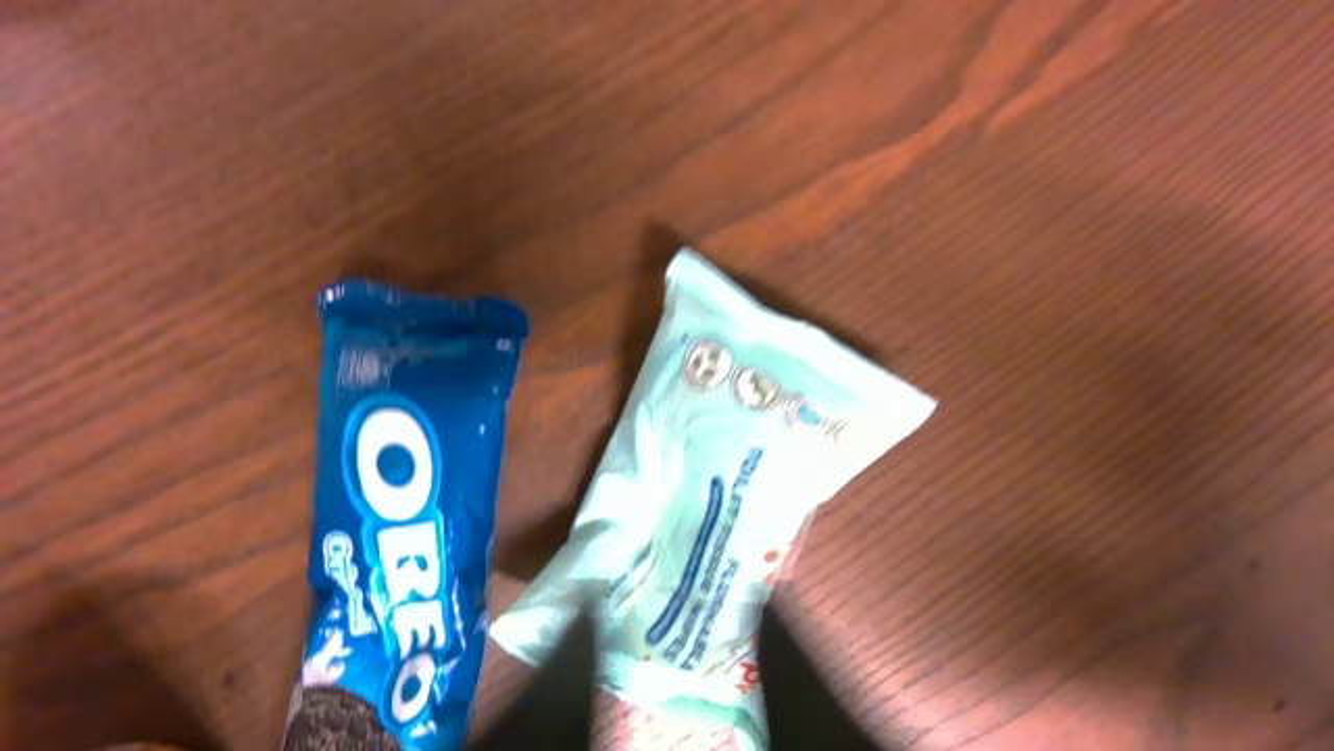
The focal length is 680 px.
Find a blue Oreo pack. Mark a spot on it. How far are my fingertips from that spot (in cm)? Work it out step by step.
Where the fingertips would meet: at (665, 616), depth ≈ 9.5 cm
Blue Oreo pack: at (420, 351), depth ≈ 18.8 cm
Forward = object depth - fingertip depth = 18.8 - 9.5 = 9.3 cm
Right of the fingertips ≈ -6.9 cm
Down from the fingertips ≈ -4.1 cm
Total distance = sqrt(forward^2 + right^2 + down^2) = sqrt(9.3^2 + (-6.9)^2 + (-4.1)^2) = 12.3 cm
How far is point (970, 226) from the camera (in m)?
0.230
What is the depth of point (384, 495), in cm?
18.0
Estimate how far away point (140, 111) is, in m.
0.213
